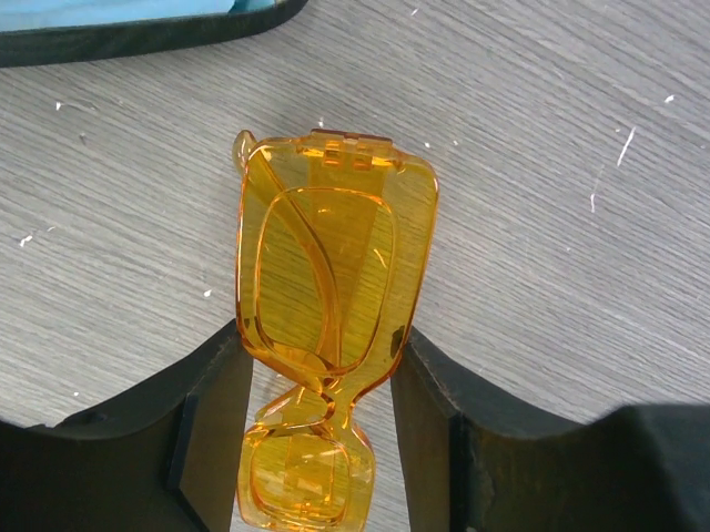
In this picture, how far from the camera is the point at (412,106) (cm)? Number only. 19.7
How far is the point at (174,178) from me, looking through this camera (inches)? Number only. 7.6
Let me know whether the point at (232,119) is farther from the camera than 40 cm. no
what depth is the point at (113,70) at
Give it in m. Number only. 0.182
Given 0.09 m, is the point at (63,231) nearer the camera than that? no
